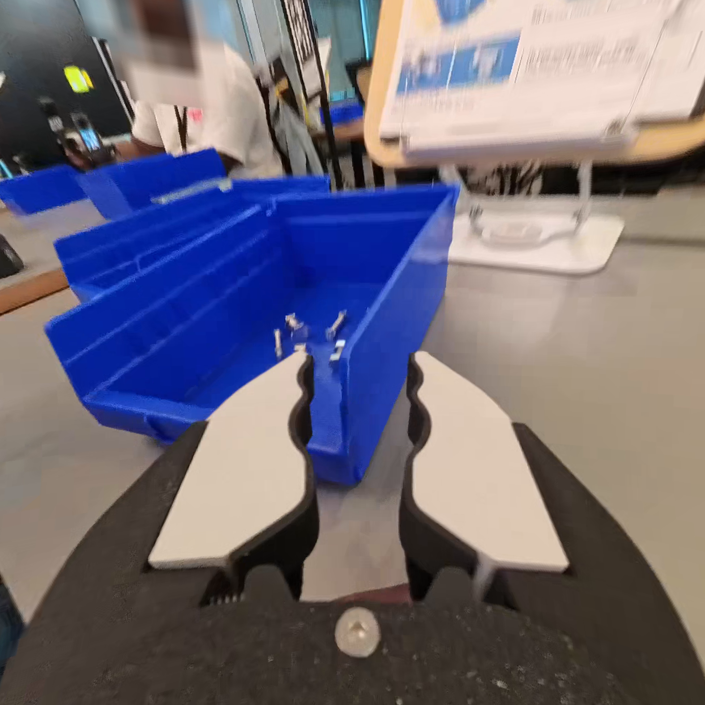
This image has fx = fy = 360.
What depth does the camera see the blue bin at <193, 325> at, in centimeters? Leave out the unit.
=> 33.2
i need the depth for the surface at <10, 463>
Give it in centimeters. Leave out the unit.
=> 28.8
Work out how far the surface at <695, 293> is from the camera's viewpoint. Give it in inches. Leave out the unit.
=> 12.6
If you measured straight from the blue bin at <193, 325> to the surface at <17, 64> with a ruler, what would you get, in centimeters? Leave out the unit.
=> 411.1
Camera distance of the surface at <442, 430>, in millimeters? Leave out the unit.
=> 88
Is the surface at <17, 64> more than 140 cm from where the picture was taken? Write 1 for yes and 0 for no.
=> 1
